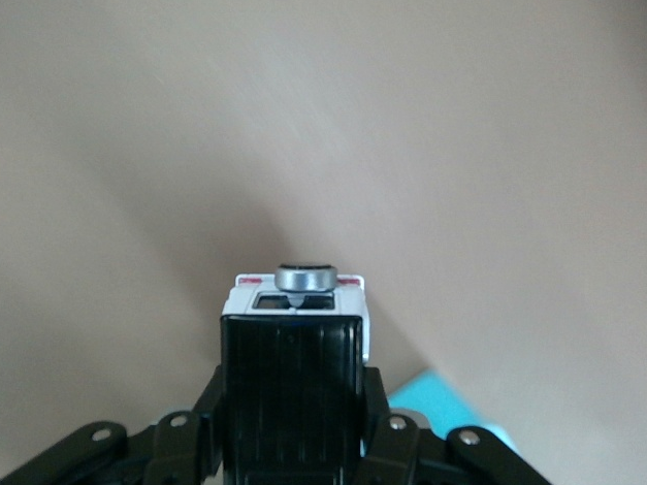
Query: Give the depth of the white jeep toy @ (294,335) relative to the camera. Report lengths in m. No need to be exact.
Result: 0.12 meters
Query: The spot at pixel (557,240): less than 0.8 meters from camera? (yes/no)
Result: Yes
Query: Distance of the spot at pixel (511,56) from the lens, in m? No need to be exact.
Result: 0.31 meters
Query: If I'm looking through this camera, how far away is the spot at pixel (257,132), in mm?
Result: 302 millimeters
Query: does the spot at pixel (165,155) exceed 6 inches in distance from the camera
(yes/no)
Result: Yes
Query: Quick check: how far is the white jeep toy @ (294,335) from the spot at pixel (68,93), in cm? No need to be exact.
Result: 27 centimeters
